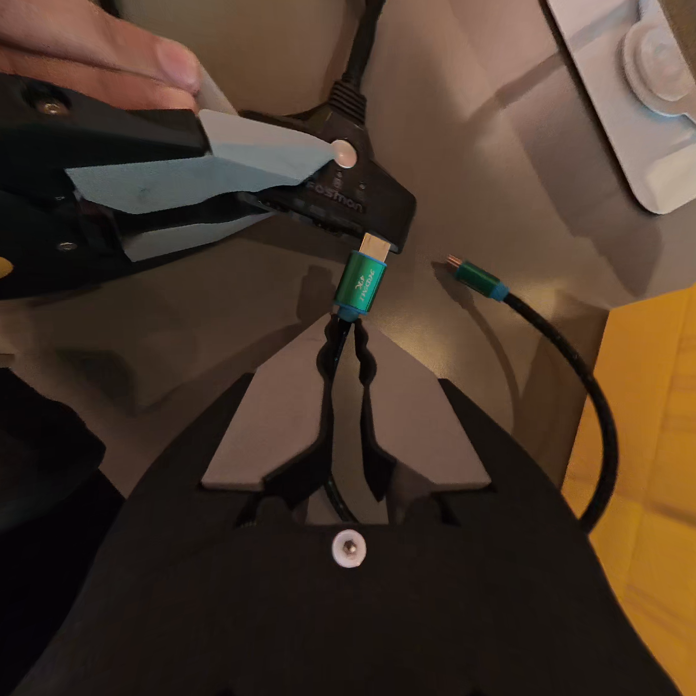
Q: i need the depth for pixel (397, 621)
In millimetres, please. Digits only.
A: 42
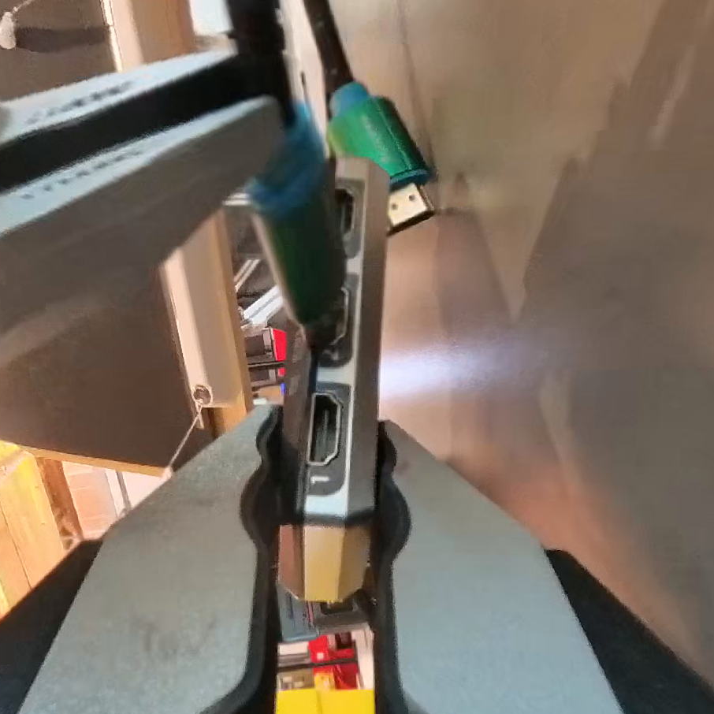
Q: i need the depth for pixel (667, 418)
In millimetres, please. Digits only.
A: 79
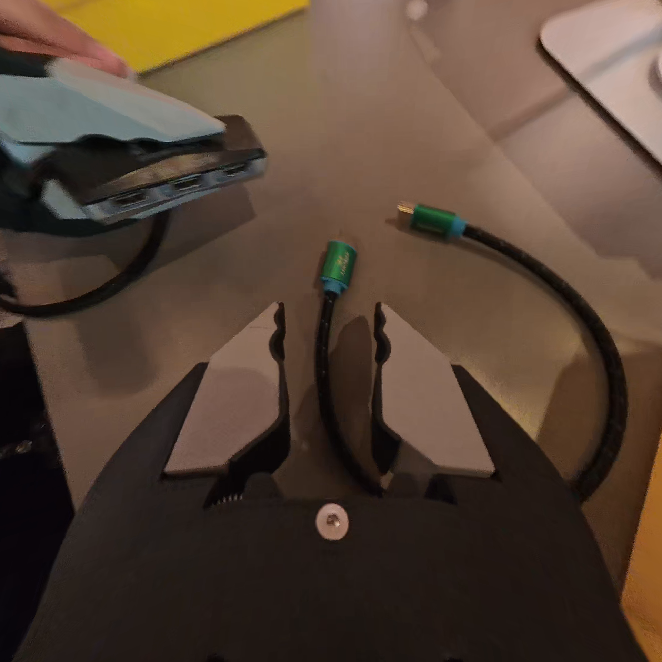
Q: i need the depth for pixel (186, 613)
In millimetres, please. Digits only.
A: 40
